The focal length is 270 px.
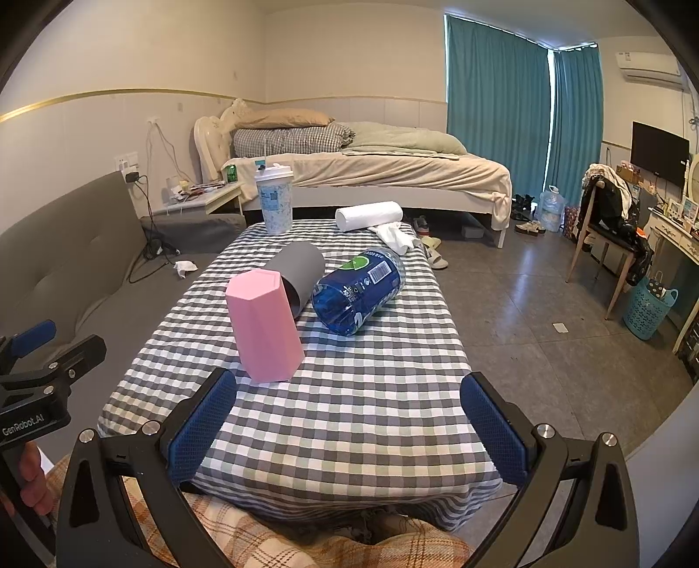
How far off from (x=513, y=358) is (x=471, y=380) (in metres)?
1.024

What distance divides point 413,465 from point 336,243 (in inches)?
16.67

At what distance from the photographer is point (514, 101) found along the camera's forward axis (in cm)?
226.0

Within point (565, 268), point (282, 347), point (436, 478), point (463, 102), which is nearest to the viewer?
point (436, 478)

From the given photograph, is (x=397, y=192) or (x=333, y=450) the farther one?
(x=397, y=192)

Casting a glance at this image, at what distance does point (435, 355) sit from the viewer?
27.1 cm

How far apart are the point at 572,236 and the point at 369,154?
87.91 inches

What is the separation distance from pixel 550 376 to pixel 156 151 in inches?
86.08

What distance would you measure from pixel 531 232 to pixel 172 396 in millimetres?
2703

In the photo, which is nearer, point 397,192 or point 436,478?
point 436,478

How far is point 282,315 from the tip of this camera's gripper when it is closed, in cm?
11.5

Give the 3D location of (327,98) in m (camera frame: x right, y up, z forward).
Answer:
(-0.257, 2.230, 2.479)

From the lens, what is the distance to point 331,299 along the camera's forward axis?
0.932 feet

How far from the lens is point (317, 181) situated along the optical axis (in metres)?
1.601

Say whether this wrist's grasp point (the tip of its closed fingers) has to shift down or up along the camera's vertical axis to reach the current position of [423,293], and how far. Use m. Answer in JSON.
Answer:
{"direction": "up", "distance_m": 0.036}

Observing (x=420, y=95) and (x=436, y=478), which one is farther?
(x=420, y=95)

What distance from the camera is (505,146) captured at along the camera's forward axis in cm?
262.8

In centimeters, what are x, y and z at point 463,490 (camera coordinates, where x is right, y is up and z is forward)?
(9.0, -15.5, 15.6)

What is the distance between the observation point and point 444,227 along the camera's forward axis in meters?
1.998

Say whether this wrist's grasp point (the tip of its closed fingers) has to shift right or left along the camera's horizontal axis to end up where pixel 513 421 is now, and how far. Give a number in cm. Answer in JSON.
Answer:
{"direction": "right", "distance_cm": 4.9}

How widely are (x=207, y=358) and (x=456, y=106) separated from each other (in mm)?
3462

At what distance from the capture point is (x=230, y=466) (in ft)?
0.546

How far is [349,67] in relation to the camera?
2254 millimetres

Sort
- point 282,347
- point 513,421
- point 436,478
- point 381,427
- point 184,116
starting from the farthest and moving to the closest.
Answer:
point 184,116
point 282,347
point 381,427
point 436,478
point 513,421

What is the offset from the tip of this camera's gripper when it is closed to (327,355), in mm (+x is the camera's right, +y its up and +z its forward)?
(-25, -28, 148)

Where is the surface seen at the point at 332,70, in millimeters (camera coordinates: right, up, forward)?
(-191, 2533, 2280)

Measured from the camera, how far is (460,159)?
152.8 centimetres
